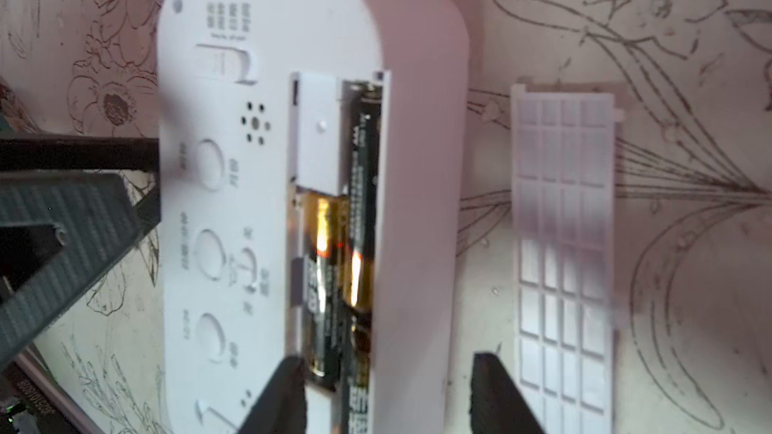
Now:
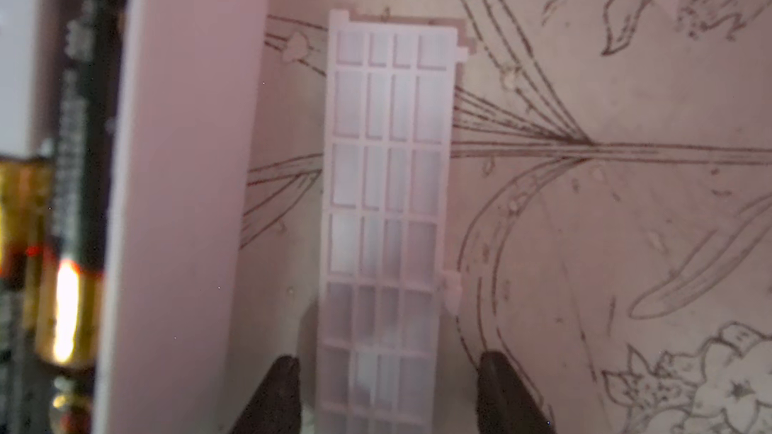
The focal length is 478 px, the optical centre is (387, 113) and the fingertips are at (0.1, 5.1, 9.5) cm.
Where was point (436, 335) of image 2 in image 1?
[610, 341]
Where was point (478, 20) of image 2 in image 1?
[637, 84]
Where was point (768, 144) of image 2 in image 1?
out of view
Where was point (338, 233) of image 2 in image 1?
[526, 251]
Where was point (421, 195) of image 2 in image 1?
[590, 226]
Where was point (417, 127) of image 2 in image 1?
[583, 173]
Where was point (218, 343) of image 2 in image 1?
[443, 318]
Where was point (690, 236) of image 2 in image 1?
out of view
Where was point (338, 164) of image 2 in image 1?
[522, 198]
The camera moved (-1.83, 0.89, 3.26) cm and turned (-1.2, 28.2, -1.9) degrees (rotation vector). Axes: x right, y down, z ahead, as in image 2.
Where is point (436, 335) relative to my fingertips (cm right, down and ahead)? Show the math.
Match in image 1: (610, 341)
Lens distortion: small
Corrected for the turn = (610, 341) rotated by (1.2, -28.2, 1.9) degrees = (353, 312)
Shift in x = 353 - 436 = -83 px
Pixels from centre = 353 - 387 = -34 px
Depth = (focal length × move right - pixels from centre × move ahead) / shift = (478 × (-1.83) - (-34) × 3.26) / (-83) = (-874.74 - (-110.84)) / (-83) = -763.9 / (-83) = 9.2 cm
Right of the camera ≈ 1.0 cm
Down from the camera ≈ 4.0 cm
Offset = (right, down, depth) - fingertips = (1.0, 4.0, 9.2) - (0.1, 5.1, 9.5) = (0.9, -1.1, -0.3) cm
If I closed now, would that point be between the fingertips? maybe
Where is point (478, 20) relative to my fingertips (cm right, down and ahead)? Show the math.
Match in image 1: (637, 84)
Lens distortion: small
Corrected for the turn = (637, 84) rotated by (1.2, -28.2, 1.9) degrees = (383, 81)
Shift in x = 383 - 478 = -95 px
Pixels from centre = 383 - 387 = -4 px
Depth = (focal length × move right - pixels from centre × move ahead) / shift = (478 × (-1.83) - (-4) × 3.26) / (-95) = (-874.74 - (-13.04)) / (-95) = -861.7 / (-95) = 9.1 cm
Right of the camera ≈ 1.7 cm
Down from the camera ≈ -1.6 cm
Offset = (right, down, depth) - fingertips = (1.7, -1.6, 9.1) - (0.1, 5.1, 9.5) = (1.6, -6.7, -0.4) cm
If I closed now, would that point be between the fingertips? no
